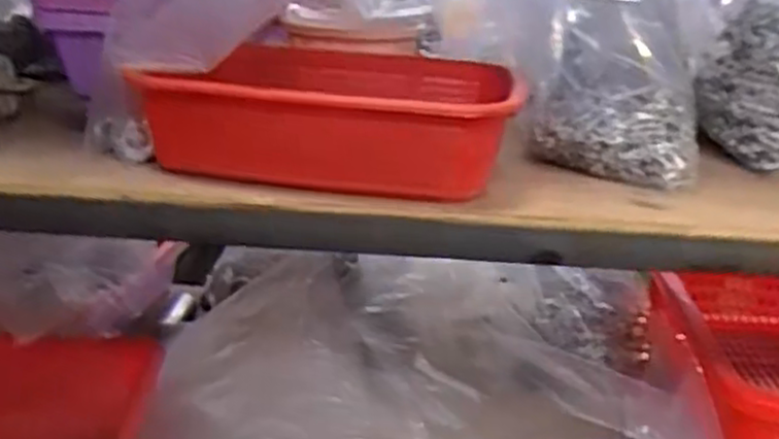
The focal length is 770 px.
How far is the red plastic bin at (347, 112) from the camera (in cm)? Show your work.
Edges: (123, 73), (517, 110)
Actual span ≈ 30.6 cm
Apparent span = √((517 - 123)² + (110 - 73)²) = 396 px
Distance from the camera = focal length · actual span / apparent span = 770 · 30.6 / 396 = 59.5 cm
